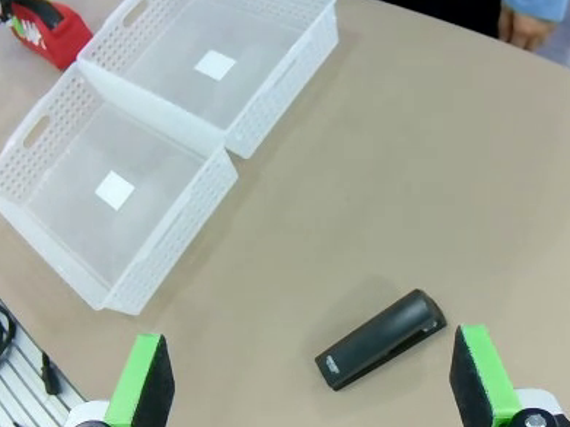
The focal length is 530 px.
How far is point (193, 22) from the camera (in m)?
0.726
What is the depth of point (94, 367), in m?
0.534
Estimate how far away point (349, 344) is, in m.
0.434
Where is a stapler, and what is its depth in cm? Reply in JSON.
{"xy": [381, 337], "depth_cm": 42.5}
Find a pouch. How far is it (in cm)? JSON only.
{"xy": [47, 29], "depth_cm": 70.3}
